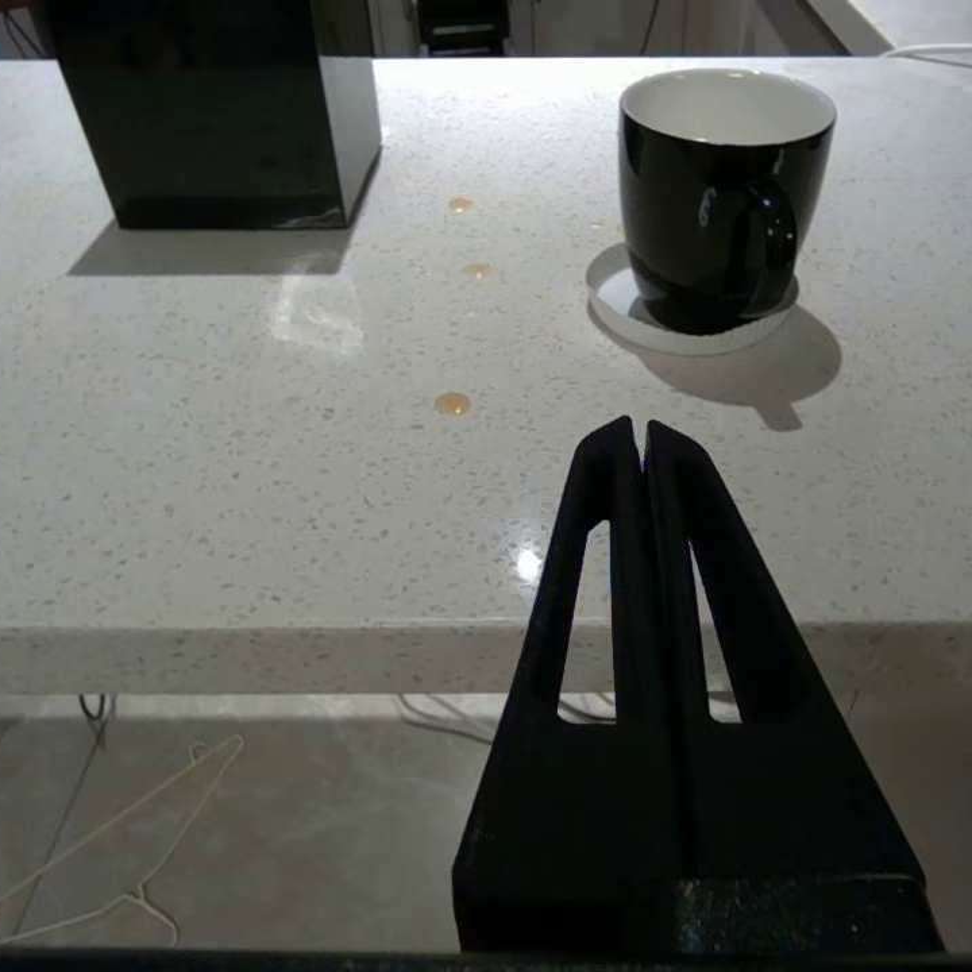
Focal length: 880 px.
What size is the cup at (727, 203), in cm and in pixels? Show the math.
True size: about 12.1 cm
Endpoints: (727, 69), (727, 330)
Apparent size = 330 - 69 = 261 px
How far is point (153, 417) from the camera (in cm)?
37.2
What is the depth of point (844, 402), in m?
0.375
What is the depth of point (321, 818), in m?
1.135
